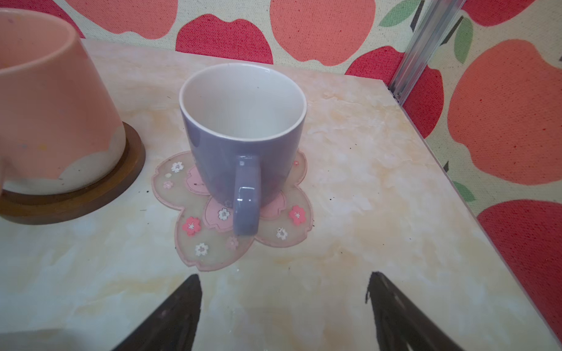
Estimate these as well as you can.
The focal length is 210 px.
Relative to the camera, the spot at <289, 200> sits at a depth of 20 centimeters.
Of the two, the spot at <483, 131> and the spot at <55, 75>, the one nearest the camera is the spot at <55, 75>.
The camera's distance to the spot at <309, 230> comes out to 19 centimeters.
Weighing the spot at <303, 156> against the spot at <186, 202> for camera distance, the nearer is the spot at <186, 202>.
